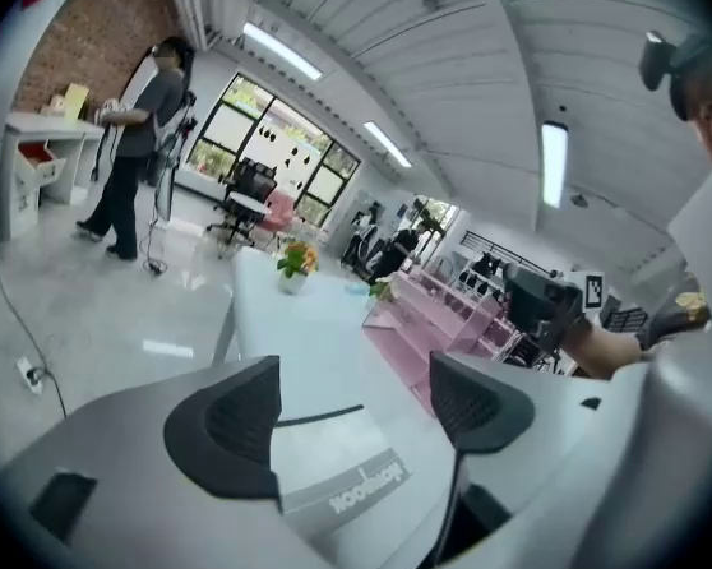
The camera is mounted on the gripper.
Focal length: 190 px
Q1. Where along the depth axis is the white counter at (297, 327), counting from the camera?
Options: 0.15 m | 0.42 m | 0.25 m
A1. 0.42 m

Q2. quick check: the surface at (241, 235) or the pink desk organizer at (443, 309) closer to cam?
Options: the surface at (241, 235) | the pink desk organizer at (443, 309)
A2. the pink desk organizer at (443, 309)

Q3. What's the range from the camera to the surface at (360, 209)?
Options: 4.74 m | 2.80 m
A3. 4.74 m

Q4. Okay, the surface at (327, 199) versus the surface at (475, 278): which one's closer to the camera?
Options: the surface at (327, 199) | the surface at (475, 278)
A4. the surface at (475, 278)

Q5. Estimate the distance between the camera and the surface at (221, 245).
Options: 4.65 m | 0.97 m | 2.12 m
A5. 2.12 m

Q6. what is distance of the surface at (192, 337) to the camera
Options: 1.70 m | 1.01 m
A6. 1.01 m

